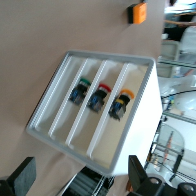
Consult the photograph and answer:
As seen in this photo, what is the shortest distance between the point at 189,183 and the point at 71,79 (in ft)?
1.41

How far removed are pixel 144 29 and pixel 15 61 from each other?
0.88m

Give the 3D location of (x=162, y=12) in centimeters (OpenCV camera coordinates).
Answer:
(49.0, -65.2, 121.4)

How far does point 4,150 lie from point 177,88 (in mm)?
875

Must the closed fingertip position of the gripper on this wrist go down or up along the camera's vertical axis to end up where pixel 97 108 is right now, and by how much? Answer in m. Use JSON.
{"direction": "up", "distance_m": 0.036}

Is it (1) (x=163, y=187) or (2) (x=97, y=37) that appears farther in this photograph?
(2) (x=97, y=37)

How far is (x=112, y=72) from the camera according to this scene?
17.95 inches

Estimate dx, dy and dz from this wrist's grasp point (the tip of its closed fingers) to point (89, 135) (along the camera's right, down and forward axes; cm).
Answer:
(-0.6, 3.2, 24.0)

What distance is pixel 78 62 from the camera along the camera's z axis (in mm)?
502

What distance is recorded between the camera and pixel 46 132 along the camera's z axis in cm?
44.1

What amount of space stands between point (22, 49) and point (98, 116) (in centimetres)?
26.1

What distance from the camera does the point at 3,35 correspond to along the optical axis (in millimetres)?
349

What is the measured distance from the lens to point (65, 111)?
0.45 m

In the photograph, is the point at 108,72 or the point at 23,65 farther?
the point at 108,72

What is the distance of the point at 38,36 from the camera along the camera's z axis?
0.42 m

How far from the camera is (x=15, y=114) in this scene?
42.5 cm

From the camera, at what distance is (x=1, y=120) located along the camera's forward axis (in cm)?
39.6

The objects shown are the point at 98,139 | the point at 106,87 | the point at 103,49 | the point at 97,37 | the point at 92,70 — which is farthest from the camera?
the point at 103,49

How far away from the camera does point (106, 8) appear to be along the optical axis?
2.077 feet

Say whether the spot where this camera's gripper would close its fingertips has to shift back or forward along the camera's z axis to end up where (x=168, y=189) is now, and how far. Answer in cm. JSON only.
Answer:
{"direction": "back", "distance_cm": 6.0}

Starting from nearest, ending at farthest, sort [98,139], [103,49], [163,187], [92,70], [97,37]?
[163,187]
[98,139]
[92,70]
[97,37]
[103,49]

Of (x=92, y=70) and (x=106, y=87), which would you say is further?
(x=92, y=70)

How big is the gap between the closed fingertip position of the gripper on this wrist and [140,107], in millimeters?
235

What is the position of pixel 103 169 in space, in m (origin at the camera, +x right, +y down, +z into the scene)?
(0.011, 0.150, 0.329)

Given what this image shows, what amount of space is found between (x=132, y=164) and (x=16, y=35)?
388mm

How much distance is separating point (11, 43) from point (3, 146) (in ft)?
0.90

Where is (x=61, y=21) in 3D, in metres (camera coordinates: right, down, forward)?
(-0.109, -0.231, 0.473)
